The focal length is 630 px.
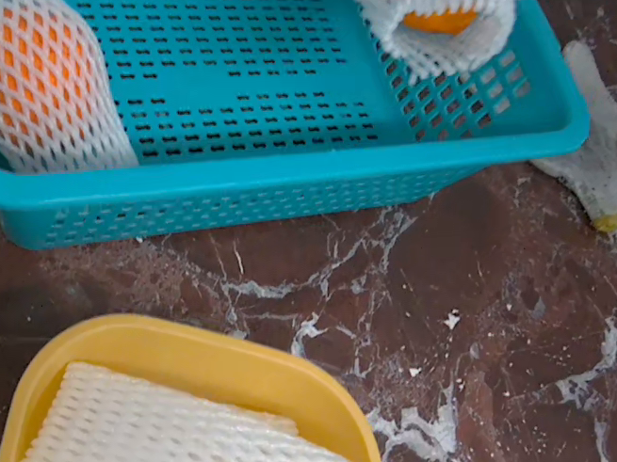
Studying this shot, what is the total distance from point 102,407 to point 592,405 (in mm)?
346

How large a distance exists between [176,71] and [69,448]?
0.261 metres

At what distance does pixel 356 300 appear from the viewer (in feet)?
1.336

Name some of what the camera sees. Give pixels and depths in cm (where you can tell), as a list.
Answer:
- white knit glove [597, 166]: 56.9 cm
- blue basket [224, 195]

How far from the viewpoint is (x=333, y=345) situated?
1.260 feet

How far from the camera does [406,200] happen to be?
0.455 metres

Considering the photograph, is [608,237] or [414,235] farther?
[608,237]

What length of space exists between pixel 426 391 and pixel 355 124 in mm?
182

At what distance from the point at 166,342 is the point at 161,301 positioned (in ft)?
0.261

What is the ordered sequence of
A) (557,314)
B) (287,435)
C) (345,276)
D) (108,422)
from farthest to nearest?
1. (557,314)
2. (345,276)
3. (287,435)
4. (108,422)

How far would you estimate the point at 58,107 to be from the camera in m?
0.301

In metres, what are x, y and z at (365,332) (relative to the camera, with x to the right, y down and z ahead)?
(0.032, 0.060, 0.399)

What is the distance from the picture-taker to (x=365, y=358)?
1.277ft

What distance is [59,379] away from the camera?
245 mm

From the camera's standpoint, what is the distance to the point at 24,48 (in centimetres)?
29.6

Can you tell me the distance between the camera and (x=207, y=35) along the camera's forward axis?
45.3 centimetres

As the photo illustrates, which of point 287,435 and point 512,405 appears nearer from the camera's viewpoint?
point 287,435

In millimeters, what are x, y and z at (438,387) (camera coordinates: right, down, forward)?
(77, 93, 405)
